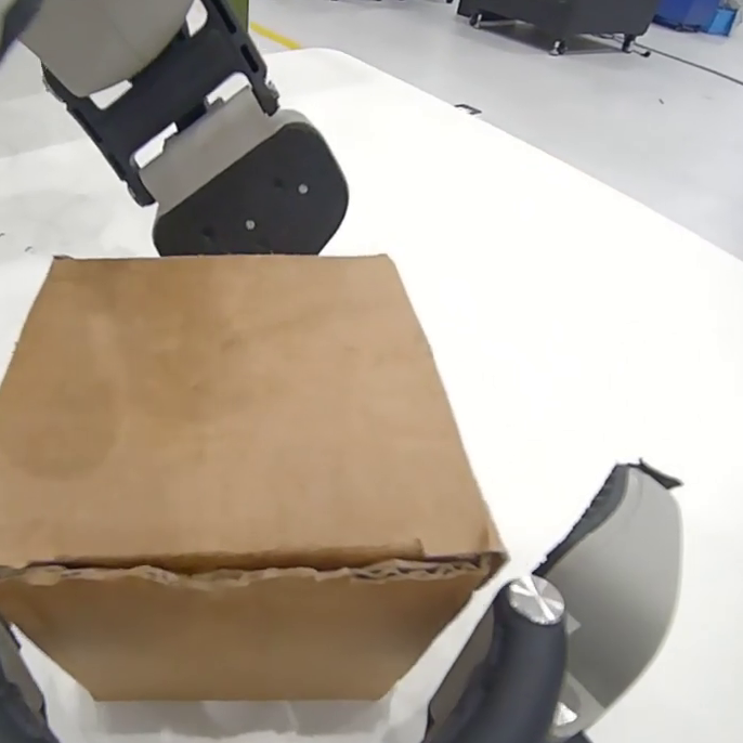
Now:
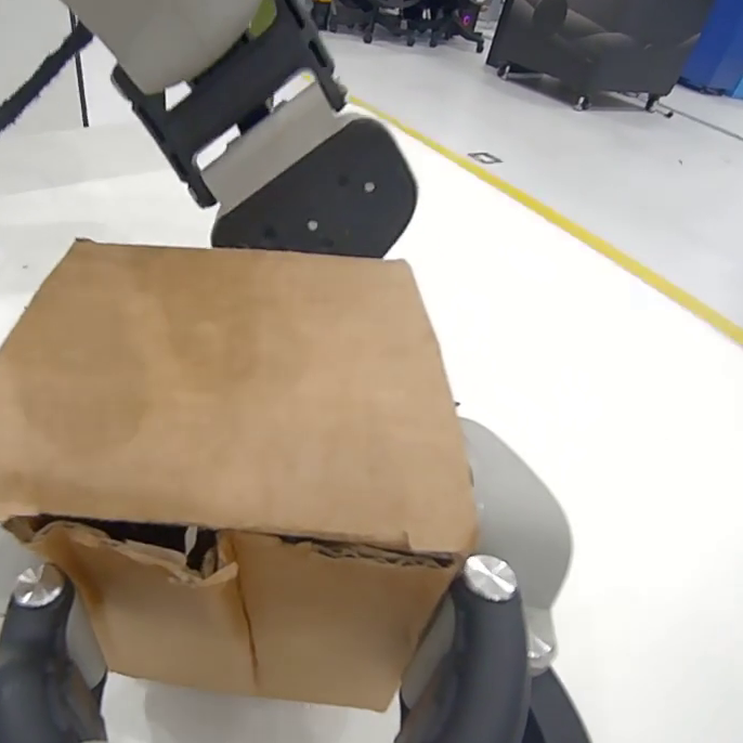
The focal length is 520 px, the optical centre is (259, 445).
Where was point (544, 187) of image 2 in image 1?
[524, 137]
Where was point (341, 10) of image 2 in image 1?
out of view
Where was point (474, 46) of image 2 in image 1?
out of view
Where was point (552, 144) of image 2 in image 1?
[530, 92]
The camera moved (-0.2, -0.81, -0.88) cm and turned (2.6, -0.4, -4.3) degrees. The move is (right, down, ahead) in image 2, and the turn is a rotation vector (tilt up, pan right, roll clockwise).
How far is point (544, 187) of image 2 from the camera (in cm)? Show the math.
Same point in image 1: (524, 137)
Lens distortion: too large to triangulate
Depth ≈ 220.5 cm
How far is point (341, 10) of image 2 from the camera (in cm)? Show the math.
Same point in image 1: out of view, so can't triangulate
Depth ≈ 370.6 cm
